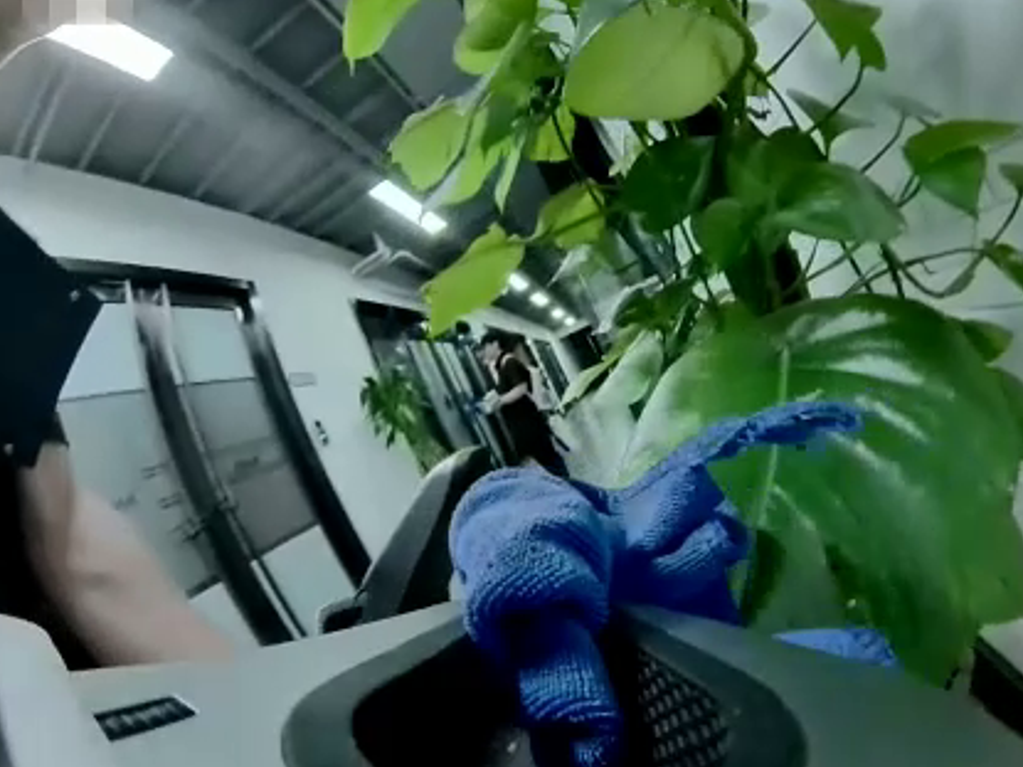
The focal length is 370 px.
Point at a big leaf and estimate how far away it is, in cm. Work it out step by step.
Position in the image: (486, 265)
Edges: (429, 318), (518, 240)
Size in pixels = √((518 − 429)² + (318 − 240)²) = 118 px
True size ≈ 17.3 cm
Distance from the camera = focal length × true size ÷ size in pixels = 370 × 17.3 ÷ 118 = 54.2 cm
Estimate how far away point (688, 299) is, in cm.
37.0
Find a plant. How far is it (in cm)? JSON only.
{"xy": [738, 173], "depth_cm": 29.0}
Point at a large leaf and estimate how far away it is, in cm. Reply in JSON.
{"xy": [674, 72], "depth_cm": 13.5}
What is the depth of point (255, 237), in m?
2.52
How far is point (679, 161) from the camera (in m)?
0.32
